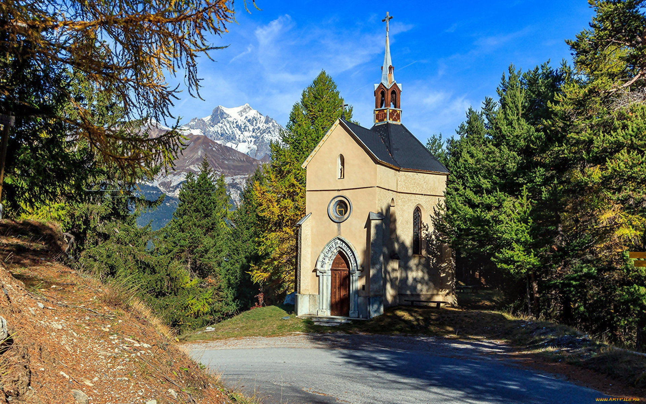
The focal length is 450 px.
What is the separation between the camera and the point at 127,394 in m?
5.05

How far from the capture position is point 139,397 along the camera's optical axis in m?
5.08

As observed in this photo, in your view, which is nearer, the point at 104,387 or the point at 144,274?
the point at 104,387

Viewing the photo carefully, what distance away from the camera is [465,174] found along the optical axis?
24.7m

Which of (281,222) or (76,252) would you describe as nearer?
(76,252)

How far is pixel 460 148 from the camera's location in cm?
2917

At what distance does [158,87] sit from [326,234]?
17943 mm

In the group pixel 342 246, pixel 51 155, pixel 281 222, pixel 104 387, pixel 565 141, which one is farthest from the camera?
pixel 281 222

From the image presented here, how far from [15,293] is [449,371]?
31.4 feet

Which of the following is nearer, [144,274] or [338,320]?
[338,320]

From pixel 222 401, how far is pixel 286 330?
47.7 feet

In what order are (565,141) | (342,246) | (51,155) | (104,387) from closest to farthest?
(104,387)
(51,155)
(565,141)
(342,246)

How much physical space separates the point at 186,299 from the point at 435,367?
23575mm

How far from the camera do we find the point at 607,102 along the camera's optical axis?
1858cm

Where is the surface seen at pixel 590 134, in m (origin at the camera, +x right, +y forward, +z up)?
(10.64, 17.80, 2.70)

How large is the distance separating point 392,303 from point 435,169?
8.47 m

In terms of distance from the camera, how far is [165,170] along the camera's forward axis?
8.30 metres

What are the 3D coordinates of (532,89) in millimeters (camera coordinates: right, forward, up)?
(16084, 34406, 8683)

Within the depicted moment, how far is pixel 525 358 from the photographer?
13.0 m

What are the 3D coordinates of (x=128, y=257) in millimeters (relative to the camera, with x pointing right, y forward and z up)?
(-11013, 25266, -3107)

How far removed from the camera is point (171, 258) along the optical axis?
101 feet

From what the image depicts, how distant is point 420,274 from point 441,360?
1247 centimetres

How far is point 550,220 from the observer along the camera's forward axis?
2134 centimetres
